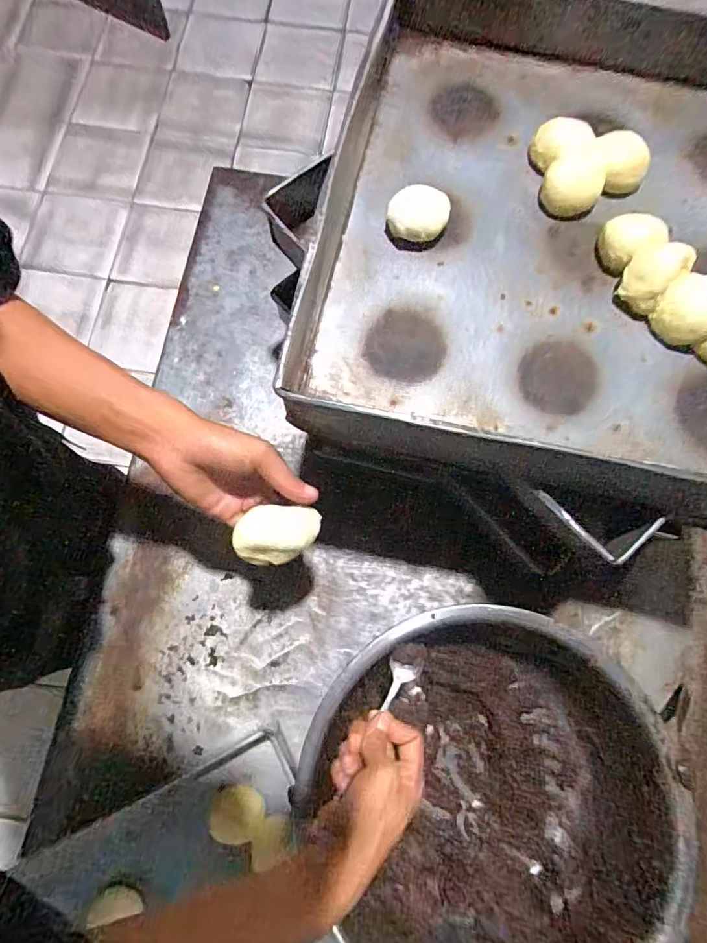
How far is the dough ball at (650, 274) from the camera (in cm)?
40.0
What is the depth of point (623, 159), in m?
0.42
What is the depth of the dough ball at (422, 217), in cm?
42.4
